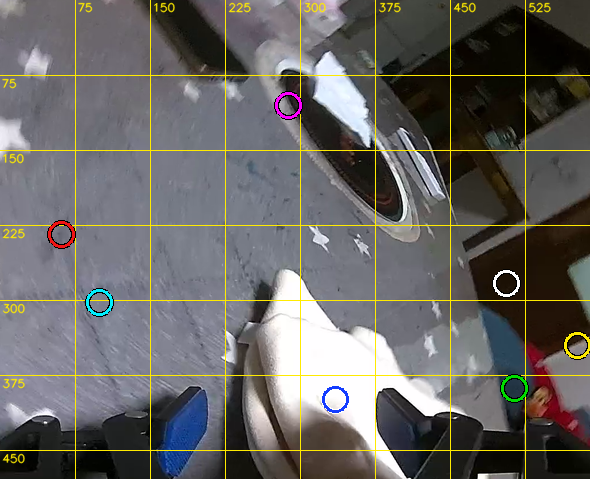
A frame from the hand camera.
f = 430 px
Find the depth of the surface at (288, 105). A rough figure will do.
That's 44 centimeters.

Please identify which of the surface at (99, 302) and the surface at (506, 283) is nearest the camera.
The surface at (99, 302), by the look of it.

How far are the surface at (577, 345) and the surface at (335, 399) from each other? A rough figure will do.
Somewhere around 214 centimeters.

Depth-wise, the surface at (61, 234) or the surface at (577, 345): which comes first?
I'd say the surface at (61, 234).

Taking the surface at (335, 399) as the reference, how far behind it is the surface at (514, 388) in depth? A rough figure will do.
The surface at (514, 388) is 112 centimeters farther back.

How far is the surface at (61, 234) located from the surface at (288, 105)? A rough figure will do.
~32 centimeters

